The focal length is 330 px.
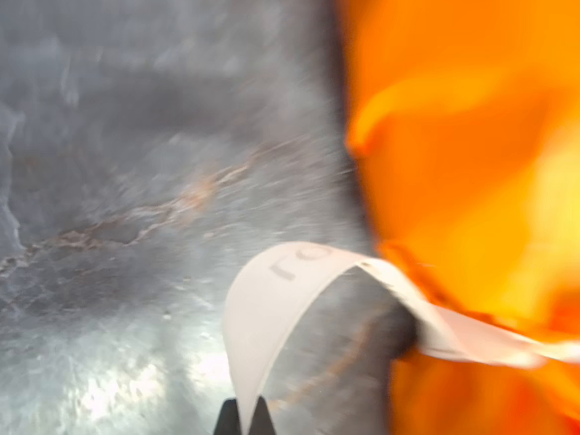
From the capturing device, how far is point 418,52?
0.116 meters

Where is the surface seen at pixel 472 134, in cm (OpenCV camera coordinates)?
(5.7, -2.5, 11.9)

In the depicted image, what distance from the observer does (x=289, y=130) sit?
14.5 cm

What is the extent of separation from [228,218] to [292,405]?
9.5cm

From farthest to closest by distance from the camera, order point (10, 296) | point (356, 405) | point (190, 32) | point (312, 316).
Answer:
point (356, 405), point (312, 316), point (190, 32), point (10, 296)

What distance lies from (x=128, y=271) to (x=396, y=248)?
11.0cm

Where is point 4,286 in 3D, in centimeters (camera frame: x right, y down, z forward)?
(-9.3, 2.1, 9.5)

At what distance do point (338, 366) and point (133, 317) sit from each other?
108 mm

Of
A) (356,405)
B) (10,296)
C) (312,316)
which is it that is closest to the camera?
(10,296)

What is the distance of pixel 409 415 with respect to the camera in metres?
0.175

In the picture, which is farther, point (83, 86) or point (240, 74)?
point (240, 74)

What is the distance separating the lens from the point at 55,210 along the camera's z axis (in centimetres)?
10.1

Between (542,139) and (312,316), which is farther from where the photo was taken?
(312,316)

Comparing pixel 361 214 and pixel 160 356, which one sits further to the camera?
pixel 361 214

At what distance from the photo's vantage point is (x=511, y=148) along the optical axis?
0.115 meters

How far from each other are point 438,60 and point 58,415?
0.563 ft

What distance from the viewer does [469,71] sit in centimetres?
11.2

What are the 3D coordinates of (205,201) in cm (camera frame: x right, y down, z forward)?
(-3.4, -0.6, 12.9)

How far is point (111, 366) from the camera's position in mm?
116

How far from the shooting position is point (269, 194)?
0.144 meters

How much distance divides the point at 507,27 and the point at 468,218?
56 millimetres

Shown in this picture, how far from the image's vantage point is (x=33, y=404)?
0.103m

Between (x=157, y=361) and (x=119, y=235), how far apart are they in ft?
0.165
